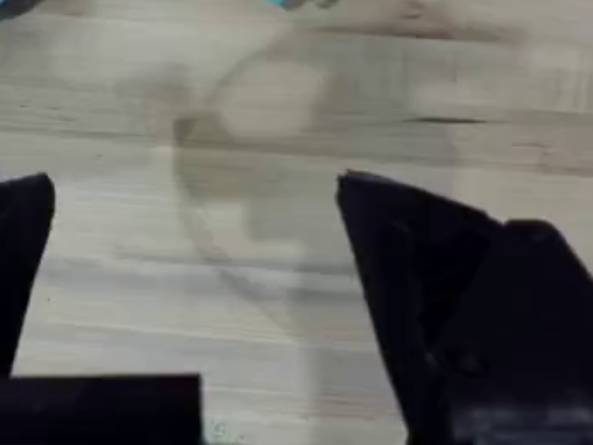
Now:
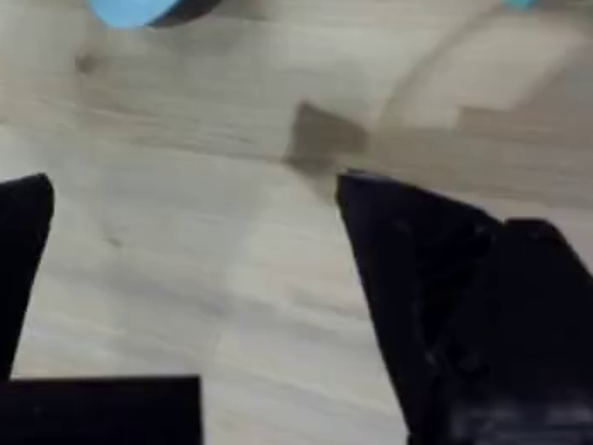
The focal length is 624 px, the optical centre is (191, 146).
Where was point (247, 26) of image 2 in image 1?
[67, 21]
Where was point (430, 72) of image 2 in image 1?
[217, 58]
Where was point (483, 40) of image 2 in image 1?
[253, 33]
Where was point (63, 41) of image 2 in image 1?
out of view
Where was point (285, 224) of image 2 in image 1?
[107, 190]
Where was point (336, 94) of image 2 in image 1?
[145, 77]
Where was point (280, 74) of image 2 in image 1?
[97, 61]
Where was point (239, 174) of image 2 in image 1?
[64, 151]
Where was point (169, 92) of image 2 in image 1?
out of view
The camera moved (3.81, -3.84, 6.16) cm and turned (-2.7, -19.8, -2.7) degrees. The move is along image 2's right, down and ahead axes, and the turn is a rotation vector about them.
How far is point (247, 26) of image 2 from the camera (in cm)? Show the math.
In image 1: (67, 21)
Lens distortion: small
Corrected for the turn = (67, 21) rotated by (2.7, 19.8, 2.7) degrees = (292, -10)
Shift in x = 292 - 247 = 45 px
Pixels from centre = 292 - 191 = 101 px
Depth = (focal length * move right - pixels from centre * move ahead) / shift = (624 * 3.81 - 101 * 6.16) / 45 = (2377.44 - 622.16) / 45 = 1755.28 / 45 = 39.0 cm
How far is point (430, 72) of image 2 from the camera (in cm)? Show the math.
In image 1: (217, 58)
Lens distortion: small
Corrected for the turn = (217, 58) rotated by (2.7, 19.8, 2.7) degrees = (452, 26)
Shift in y = 26 - 72 = -46 px
Pixels from centre = 26 - 146 = -120 px
Depth = (focal length * move down - pixels from centre * move ahead) / shift = (624 * (-3.84) - (-120) * 6.16) / (-46) = (-2396.16 - (-739.2)) / (-46) = -1656.96 / (-46) = 36.0 cm
